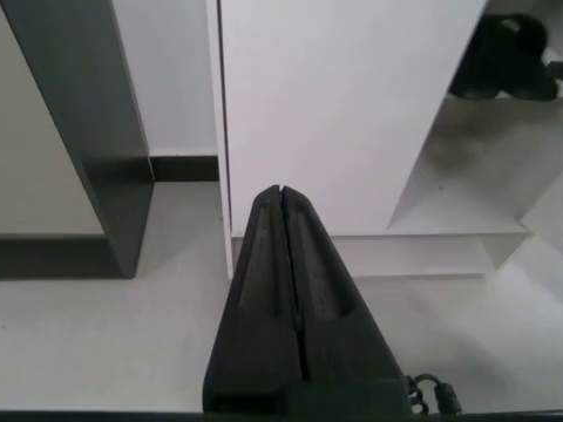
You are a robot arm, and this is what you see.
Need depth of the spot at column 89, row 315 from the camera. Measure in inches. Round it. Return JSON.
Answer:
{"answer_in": 21}
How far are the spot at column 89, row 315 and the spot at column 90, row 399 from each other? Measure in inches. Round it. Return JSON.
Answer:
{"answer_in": 5}
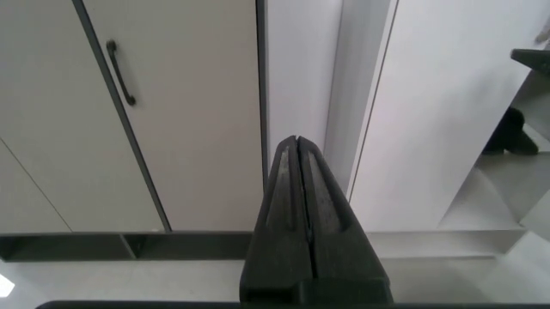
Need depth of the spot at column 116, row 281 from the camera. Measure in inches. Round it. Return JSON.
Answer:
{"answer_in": 26}
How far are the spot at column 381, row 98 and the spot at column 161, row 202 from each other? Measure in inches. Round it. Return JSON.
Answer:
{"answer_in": 17}
